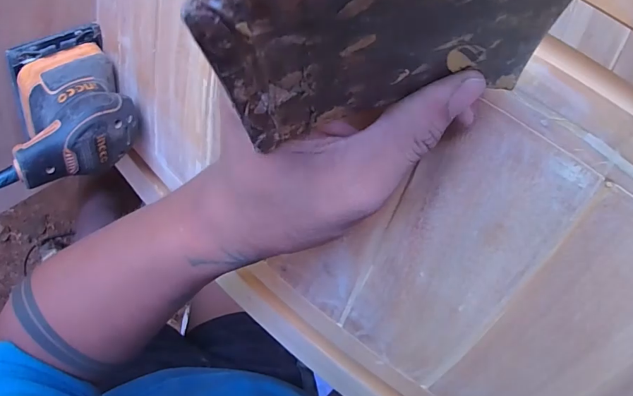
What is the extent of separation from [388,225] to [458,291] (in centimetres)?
5.1

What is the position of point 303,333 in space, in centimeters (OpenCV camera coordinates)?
(-1.2, 11.1, 34.6)

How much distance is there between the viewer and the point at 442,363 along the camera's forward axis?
0.831ft

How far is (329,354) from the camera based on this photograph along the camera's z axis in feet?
1.105

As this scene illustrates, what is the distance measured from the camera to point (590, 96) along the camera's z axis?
0.131 meters

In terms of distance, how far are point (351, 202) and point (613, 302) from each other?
131 mm

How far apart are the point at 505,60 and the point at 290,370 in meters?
0.445

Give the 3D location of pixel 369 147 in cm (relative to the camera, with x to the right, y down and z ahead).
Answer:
(1.7, -1.6, 13.7)

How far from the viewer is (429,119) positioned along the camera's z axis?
5.31 inches

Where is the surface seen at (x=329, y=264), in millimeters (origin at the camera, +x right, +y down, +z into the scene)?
(8, 43, 276)

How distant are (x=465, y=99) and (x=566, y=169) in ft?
0.181

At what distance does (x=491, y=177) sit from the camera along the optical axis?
6.85 inches

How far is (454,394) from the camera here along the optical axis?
0.262 meters

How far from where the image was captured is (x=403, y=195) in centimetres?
21.1

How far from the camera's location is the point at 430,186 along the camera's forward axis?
197 mm

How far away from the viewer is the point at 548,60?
13.7cm
